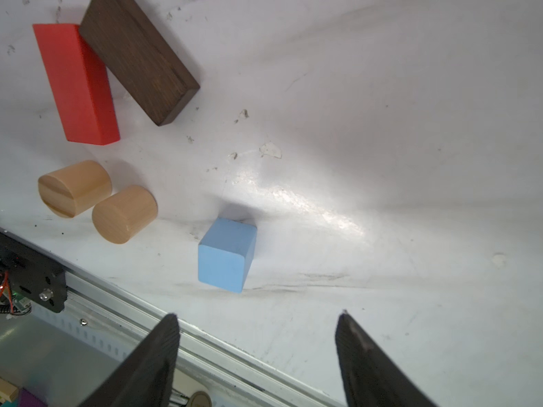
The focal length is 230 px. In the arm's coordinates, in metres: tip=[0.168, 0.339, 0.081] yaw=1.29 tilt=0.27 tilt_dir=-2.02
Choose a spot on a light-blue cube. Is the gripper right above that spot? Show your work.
Light-blue cube: at (227, 255)
Going straight down, the gripper lands at: (281, 233)
Offset right in the image ~ -0.027 m
Offset up in the image ~ 0.000 m
Image right, in the arm's axes = (cos(yaw), sin(yaw)) = (cos(1.29), sin(1.29)) = (0.277, 0.961)
Image up, in the arm's axes = (-sin(yaw), cos(yaw)) = (-0.961, 0.277)
Move = offset right * image right + offset up * image up = -0.027 * (0.277, 0.961) + 0.000 * (-0.961, 0.277) = (-0.007, -0.026) m
Target = tip + move = (0.168, 0.339) + (-0.007, -0.026) = (0.161, 0.313) m
Length of the move = sqrt((-0.007)**2 + (-0.026)**2) = 0.027 m
Lined up (within 0.02 m)? 0.027 >= 0.02, so no
